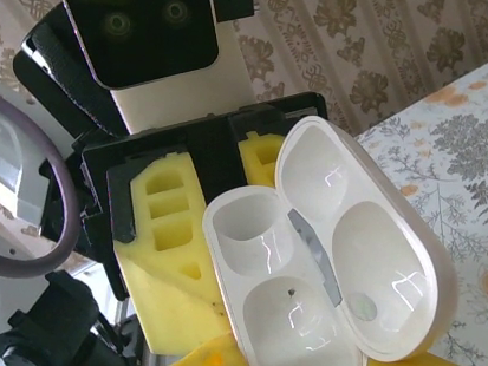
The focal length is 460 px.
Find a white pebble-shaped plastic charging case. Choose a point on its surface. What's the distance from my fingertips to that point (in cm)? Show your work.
Where the fingertips would meet: pixel (305, 361), depth ≈ 9.3 cm
White pebble-shaped plastic charging case: pixel (337, 278), depth ≈ 8.2 cm
Forward = object depth - fingertip depth = 8.2 - 9.3 = -1.1 cm
Right of the fingertips ≈ 0.5 cm
Down from the fingertips ≈ -1.9 cm
Distance = √(forward² + right² + down²) = √((-1.1)² + 0.5² + (-1.9)²) = 2.3 cm
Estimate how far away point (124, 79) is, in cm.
14.7
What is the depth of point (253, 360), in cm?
8.0
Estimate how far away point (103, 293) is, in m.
0.659
